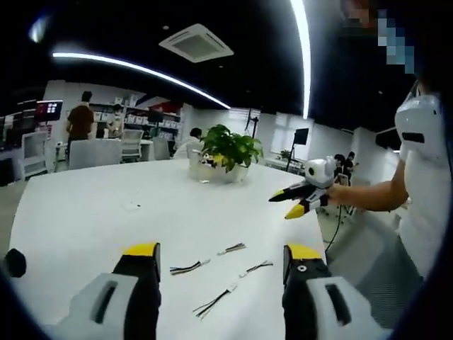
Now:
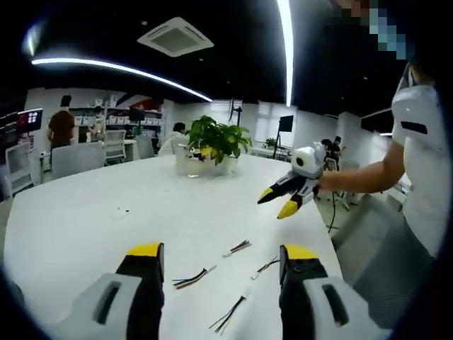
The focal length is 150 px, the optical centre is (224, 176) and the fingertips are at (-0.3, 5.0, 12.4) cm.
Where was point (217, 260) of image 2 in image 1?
[212, 256]
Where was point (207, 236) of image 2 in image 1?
[208, 235]
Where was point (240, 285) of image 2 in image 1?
[227, 279]
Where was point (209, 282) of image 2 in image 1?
[202, 273]
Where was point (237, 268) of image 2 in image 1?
[228, 265]
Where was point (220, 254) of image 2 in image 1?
[215, 252]
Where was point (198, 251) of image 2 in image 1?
[197, 246]
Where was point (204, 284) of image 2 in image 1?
[196, 274]
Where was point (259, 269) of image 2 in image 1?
[248, 269]
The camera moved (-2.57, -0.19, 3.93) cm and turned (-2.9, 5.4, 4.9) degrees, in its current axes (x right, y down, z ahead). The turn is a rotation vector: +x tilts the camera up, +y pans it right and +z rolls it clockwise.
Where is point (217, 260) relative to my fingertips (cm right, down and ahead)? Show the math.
In image 1: (212, 256)
Lens distortion: noticeable, but triangulation still works here
With the camera's turn undone = (212, 256) rotated by (2.9, -5.4, -4.9) degrees = (205, 249)
Disparity in x = 205 - 217 = -12 px
Pixels from centre = 205 - 224 = -19 px
Depth = (focal length · move right - pixels from centre · move ahead) / disparity = (150 · (-2.57) - (-19) · 3.93) / (-12) = (-385.5 - (-74.67)) / (-12) = -310.83 / (-12) = 25.9 cm
Right of the camera ≈ -1.3 cm
Down from the camera ≈ 16.5 cm
From the fingertips = (right, down, depth) - fingertips = (-1.3, 16.5, 25.9) - (-0.3, 5.0, 12.4) = (-1.0, 11.5, 13.5) cm
Is that point where the fingertips would close? no
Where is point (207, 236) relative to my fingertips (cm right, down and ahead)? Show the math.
In image 1: (208, 235)
Lens distortion: small
With the camera's turn undone = (208, 235) rotated by (2.9, -5.4, -4.9) degrees = (199, 229)
Disparity in x = 199 - 207 = -8 px, too small to triangulate
Estimated depth ≈ 33.4 cm
Right of the camera ≈ -4.0 cm
Down from the camera ≈ 14.2 cm
From the fingertips = (right, down, depth) - fingertips = (-4.0, 14.2, 33.4) - (-0.3, 5.0, 12.4) = (-3.7, 9.2, 21.0) cm
Is that point where the fingertips would close? no
